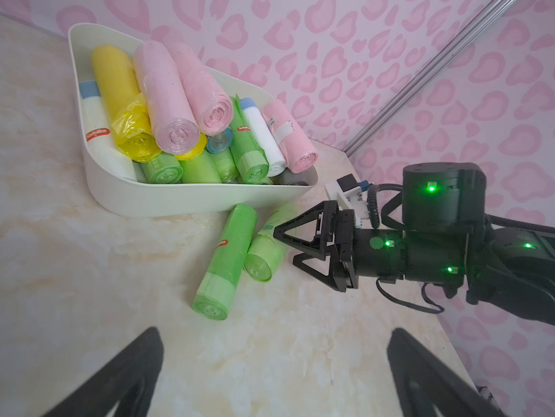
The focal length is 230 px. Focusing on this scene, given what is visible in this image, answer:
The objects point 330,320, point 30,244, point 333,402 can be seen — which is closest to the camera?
point 30,244

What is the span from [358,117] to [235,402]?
2.551ft

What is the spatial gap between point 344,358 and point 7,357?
0.373 metres

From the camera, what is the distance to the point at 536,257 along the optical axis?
18.7 centimetres

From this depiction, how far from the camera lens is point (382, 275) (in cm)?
25.6

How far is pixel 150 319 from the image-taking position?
237 millimetres

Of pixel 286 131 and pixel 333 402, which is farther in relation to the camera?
pixel 286 131

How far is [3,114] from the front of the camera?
0.255 metres

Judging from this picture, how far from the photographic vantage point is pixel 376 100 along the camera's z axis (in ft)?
2.426

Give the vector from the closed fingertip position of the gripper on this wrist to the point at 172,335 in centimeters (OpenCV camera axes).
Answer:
(-10.8, 7.3, 14.6)

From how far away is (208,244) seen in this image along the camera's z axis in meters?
0.322

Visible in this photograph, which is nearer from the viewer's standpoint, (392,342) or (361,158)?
(392,342)

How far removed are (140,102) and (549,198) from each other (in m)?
0.792

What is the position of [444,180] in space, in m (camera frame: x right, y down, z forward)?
(0.147, -0.023, 0.206)

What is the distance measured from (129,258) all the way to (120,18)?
39.2cm

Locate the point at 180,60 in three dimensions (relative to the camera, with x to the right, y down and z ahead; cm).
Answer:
(-13.1, -18.6, 31.1)

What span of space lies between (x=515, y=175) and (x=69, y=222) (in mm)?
849

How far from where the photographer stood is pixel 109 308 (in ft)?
0.729

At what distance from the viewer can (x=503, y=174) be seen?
0.575 meters

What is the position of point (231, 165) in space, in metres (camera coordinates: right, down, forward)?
(-0.073, -0.063, 0.365)

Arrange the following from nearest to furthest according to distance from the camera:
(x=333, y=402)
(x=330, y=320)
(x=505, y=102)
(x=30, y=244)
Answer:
(x=30, y=244)
(x=333, y=402)
(x=330, y=320)
(x=505, y=102)

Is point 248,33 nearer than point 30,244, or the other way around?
point 30,244

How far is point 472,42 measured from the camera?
0.634 m

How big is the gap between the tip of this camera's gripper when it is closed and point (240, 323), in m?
0.217

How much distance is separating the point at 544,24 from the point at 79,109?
91.5 cm

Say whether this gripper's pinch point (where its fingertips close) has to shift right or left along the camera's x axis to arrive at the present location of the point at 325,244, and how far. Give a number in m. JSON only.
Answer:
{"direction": "right", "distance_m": 0.053}

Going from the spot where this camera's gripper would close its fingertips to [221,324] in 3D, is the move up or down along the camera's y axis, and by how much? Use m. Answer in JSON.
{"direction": "down", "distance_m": 0.078}
